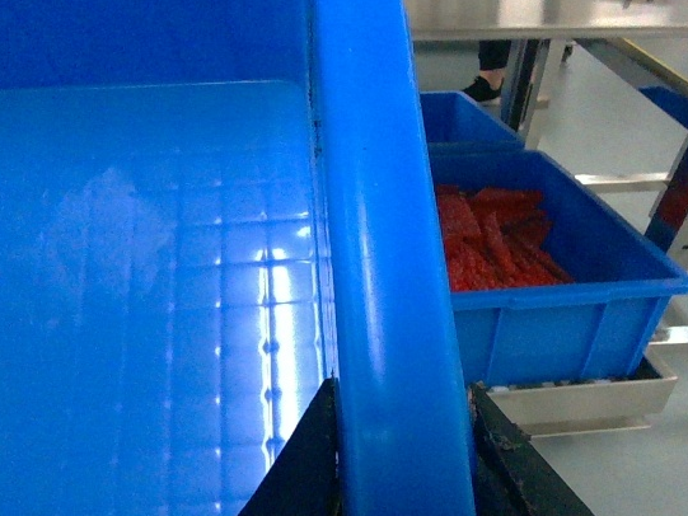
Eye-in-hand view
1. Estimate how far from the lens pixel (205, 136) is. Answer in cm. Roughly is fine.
about 27 centimeters
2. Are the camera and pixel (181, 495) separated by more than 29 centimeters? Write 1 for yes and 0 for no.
0
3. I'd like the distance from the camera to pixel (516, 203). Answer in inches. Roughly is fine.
about 40 inches
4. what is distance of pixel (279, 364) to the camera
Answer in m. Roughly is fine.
about 0.23 meters
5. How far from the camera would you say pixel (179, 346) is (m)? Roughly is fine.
about 0.23 meters
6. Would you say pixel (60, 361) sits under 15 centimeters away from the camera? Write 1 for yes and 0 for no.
0
